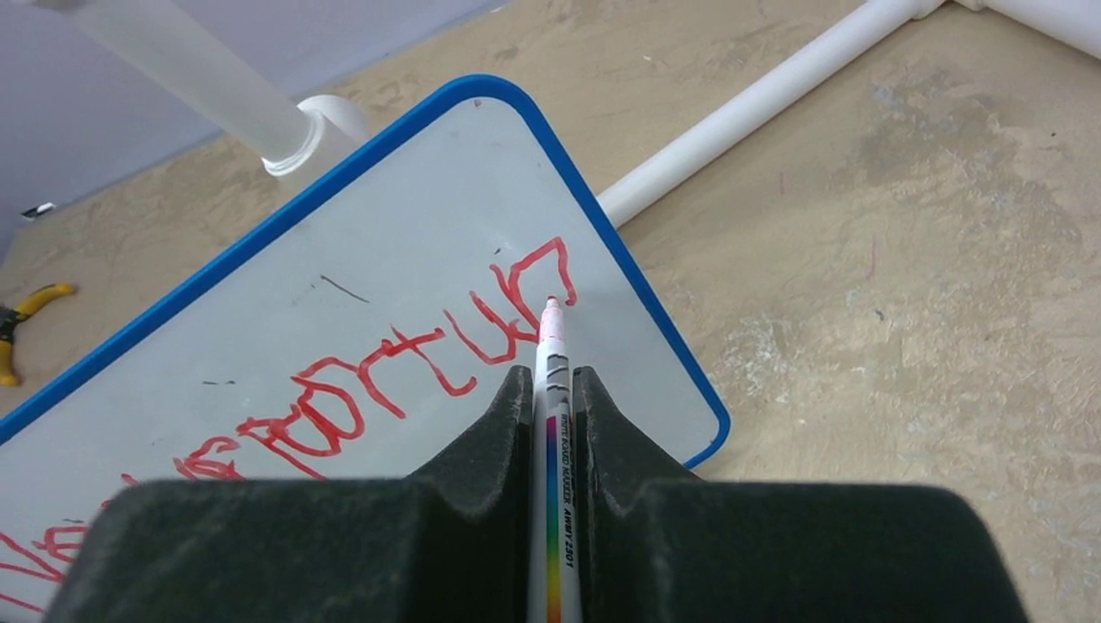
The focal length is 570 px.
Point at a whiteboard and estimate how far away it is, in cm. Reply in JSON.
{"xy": [314, 362], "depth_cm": 20.1}
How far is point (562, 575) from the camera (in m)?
0.095
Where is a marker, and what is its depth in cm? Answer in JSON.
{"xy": [552, 561], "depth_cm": 9.7}
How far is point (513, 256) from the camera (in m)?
0.199
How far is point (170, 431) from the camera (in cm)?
20.1
